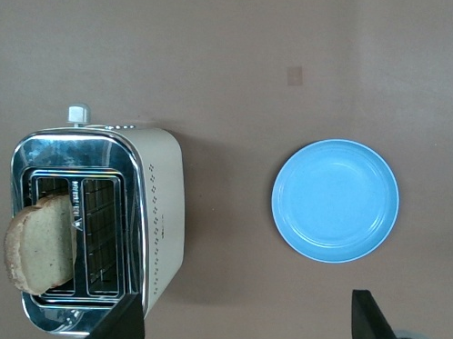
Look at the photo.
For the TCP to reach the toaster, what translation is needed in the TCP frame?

Left: 160 mm, then up: 36 mm, then forward: 229 mm

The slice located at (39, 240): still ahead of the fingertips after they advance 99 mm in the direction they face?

Yes

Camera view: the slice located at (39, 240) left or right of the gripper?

Left

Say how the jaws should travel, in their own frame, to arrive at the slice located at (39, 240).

Left: 242 mm, then down: 36 mm, then forward: 211 mm

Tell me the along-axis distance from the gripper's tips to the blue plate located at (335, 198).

Approximately 399 mm

